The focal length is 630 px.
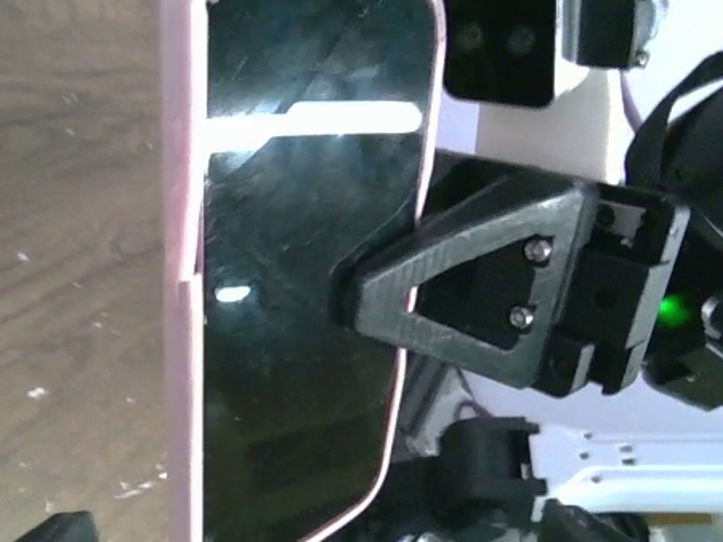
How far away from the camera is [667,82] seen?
627mm

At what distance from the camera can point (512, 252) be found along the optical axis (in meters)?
0.192

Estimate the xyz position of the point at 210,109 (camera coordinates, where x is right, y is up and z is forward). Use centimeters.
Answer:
(-2.7, 2.9, 11.2)

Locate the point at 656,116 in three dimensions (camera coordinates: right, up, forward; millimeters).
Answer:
(115, 60, 258)

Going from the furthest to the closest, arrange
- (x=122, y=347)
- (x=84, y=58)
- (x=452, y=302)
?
(x=84, y=58) > (x=122, y=347) > (x=452, y=302)

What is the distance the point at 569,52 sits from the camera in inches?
7.60

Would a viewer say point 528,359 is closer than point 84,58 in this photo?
Yes

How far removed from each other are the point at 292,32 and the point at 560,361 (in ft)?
0.436

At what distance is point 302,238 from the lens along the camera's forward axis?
0.460ft

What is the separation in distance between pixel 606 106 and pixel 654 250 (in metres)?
0.048

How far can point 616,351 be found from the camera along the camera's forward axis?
0.200 m

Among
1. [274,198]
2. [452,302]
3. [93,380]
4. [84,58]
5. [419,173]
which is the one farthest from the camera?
[84,58]

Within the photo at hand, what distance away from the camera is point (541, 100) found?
201mm

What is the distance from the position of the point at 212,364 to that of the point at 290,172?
44 mm

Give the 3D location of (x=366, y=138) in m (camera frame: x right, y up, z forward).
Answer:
(0.001, 0.030, 0.147)

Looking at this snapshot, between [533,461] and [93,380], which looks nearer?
[93,380]

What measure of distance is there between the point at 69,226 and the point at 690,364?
34.7 centimetres

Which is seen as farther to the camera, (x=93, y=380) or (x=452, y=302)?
(x=93, y=380)

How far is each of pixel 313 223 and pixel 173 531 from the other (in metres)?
0.080

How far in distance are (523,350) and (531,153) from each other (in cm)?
6.9

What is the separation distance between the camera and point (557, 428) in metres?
0.476

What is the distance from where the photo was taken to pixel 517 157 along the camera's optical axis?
224mm

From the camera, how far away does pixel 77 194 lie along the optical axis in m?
0.394
